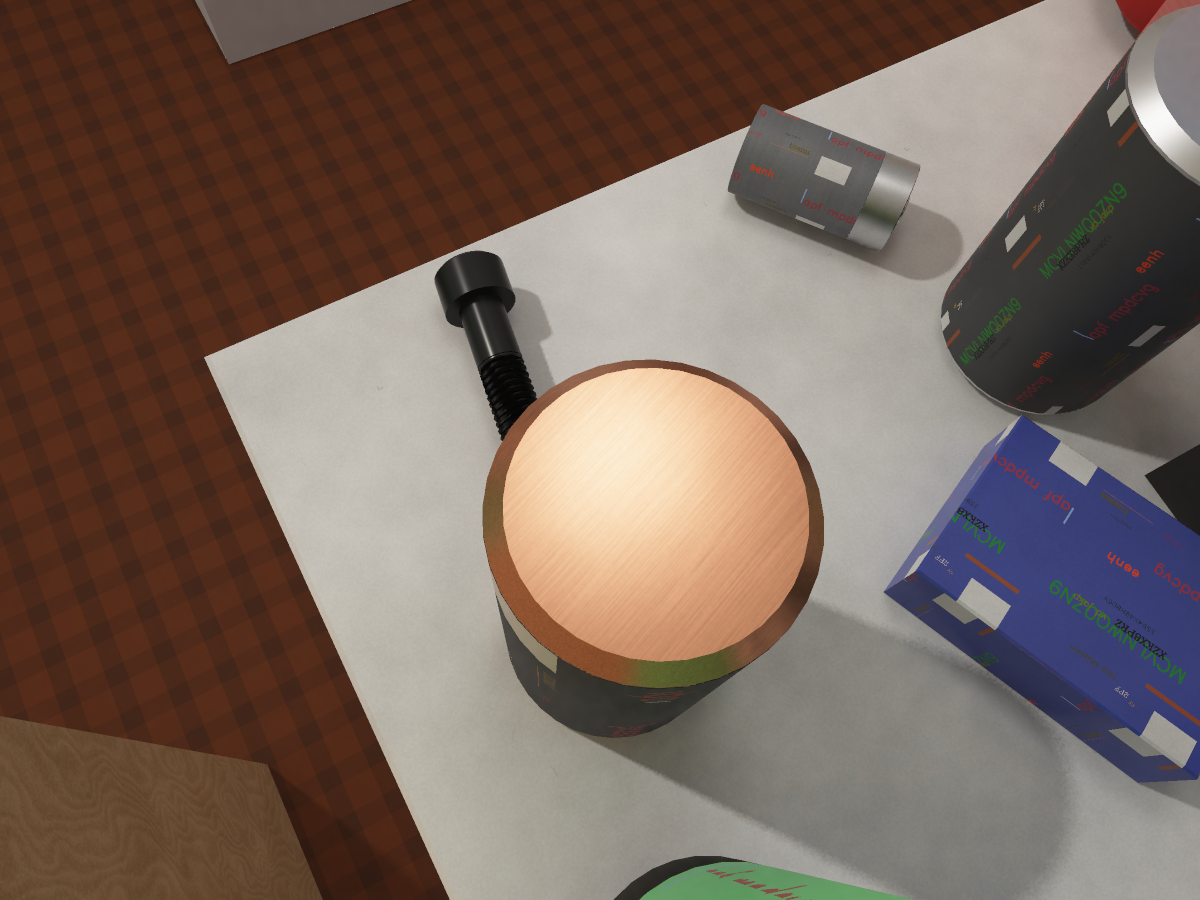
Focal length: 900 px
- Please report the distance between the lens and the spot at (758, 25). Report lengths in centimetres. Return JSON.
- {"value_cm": 146.4}
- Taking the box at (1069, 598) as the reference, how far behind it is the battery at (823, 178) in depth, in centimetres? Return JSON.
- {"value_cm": 5.2}
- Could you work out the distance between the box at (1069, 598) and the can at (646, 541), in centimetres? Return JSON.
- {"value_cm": 16.4}
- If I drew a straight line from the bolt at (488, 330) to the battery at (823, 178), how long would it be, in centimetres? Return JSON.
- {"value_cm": 13.0}
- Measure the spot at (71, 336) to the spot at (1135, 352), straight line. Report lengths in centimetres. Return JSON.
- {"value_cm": 126.0}
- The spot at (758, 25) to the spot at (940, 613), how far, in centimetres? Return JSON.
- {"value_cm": 140.7}
